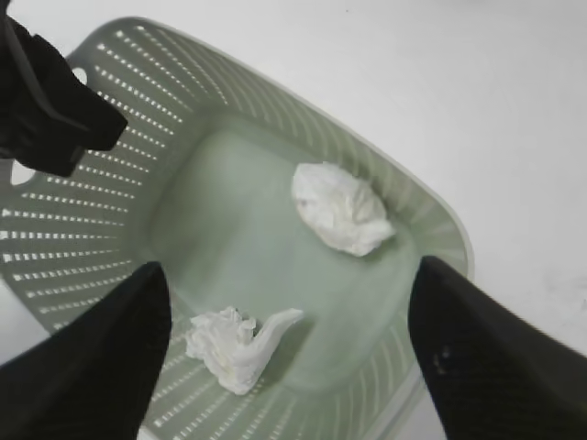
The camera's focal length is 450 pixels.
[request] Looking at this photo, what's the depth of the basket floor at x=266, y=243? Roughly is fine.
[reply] 30 centimetres.
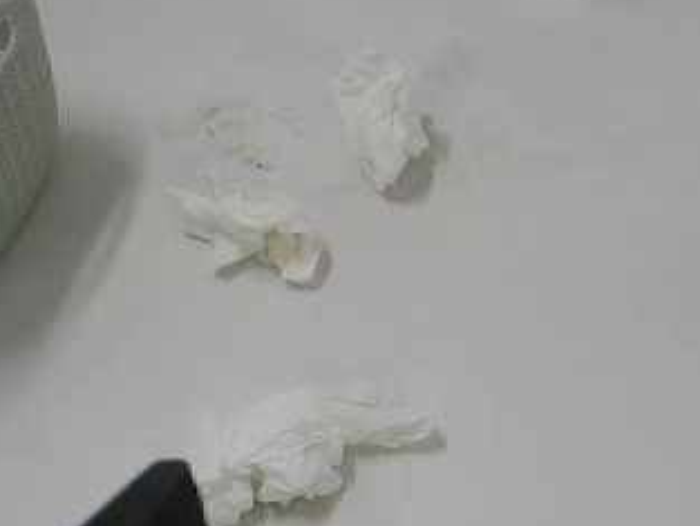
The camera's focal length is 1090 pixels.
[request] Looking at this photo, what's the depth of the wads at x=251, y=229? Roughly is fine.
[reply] 44 centimetres.
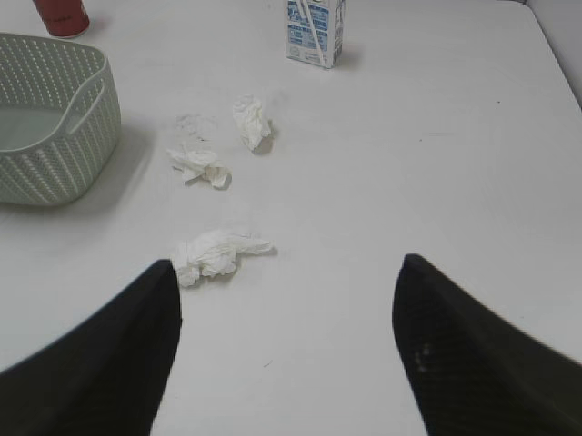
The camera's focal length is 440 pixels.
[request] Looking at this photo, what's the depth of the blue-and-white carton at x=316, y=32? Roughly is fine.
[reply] 51 centimetres.
